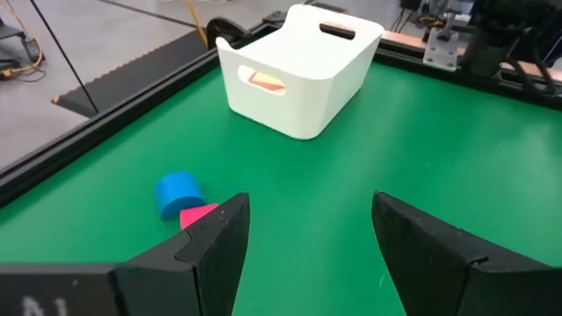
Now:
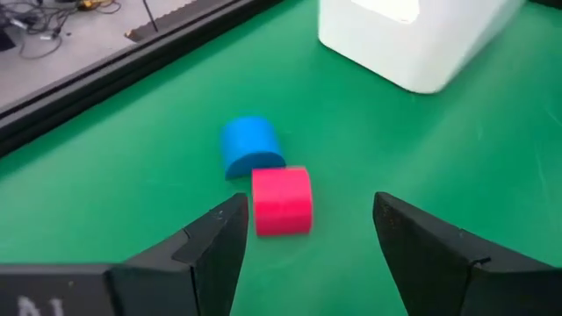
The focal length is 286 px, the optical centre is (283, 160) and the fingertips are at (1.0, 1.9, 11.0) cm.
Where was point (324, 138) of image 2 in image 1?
[235, 181]
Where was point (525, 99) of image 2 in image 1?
[375, 135]
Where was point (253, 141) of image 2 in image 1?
[180, 190]
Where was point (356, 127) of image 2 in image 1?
[259, 170]
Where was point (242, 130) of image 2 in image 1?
[172, 182]
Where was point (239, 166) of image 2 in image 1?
[170, 209]
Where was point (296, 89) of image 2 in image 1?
[214, 147]
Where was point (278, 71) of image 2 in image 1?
[200, 135]
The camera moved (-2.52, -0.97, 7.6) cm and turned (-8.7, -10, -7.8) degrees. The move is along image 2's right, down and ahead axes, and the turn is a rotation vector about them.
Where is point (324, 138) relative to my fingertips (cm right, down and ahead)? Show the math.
Match in image 1: (235, 181)
Lens distortion: small
Corrected for the turn = (235, 181) rotated by (8.7, 10, 7.8) degrees = (286, 134)
Shift in x = 286 - 324 = -38 px
Pixels from centre = 286 - 283 = 3 px
Depth = (focal length × move right - pixels from centre × move ahead) / shift = (286 × (-2.52) - 3 × 7.6) / (-38) = (-720.72 - 22.8) / (-38) = -743.52 / (-38) = 19.6 cm
Right of the camera = (x - centre x) × depth / focal length = (324 - 283) × 19.6 / 286 = 2.8 cm
Down from the camera = (y - centre y) × depth / focal length = (138 - 160) × 19.6 / 286 = -1.5 cm
Offset = (right, down, depth) - fingertips = (2.8, -1.5, 19.6) - (1.0, 1.9, 11.0) = (1.8, -3.4, 8.6) cm
Between the fingers? no
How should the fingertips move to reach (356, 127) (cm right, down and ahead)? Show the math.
Match in image 1: (259, 170)
Lens distortion: small
Corrected for the turn = (259, 170) rotated by (8.7, 10, 7.8) degrees = (311, 126)
Shift in x = 311 - 356 = -45 px
Pixels from centre = 311 - 283 = 28 px
Depth = (focal length × move right - pixels from centre × move ahead) / shift = (286 × (-2.52) - 28 × 7.6) / (-45) = (-720.72 - 212.8) / (-45) = -933.52 / (-45) = 20.7 cm
Right of the camera = (x - centre x) × depth / focal length = (356 - 283) × 20.7 / 286 = 5.3 cm
Down from the camera = (y - centre y) × depth / focal length = (127 - 160) × 20.7 / 286 = -2.4 cm
Offset = (right, down, depth) - fingertips = (5.3, -2.4, 20.7) - (1.0, 1.9, 11.0) = (4.3, -4.3, 9.7) cm
Between the fingers? no
